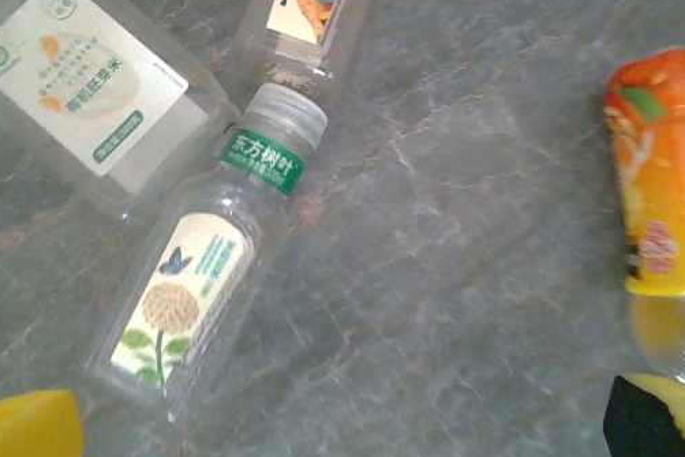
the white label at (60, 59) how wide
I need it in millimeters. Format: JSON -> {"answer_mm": 59}
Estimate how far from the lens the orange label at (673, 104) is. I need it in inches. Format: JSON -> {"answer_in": 10.5}
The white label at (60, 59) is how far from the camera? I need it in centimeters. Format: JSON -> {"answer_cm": 25.1}
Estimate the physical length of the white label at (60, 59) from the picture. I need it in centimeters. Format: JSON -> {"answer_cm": 8.5}
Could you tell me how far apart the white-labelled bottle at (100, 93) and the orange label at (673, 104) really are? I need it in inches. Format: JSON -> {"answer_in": 11.0}
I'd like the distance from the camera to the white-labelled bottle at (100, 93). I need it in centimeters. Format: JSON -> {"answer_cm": 25.0}
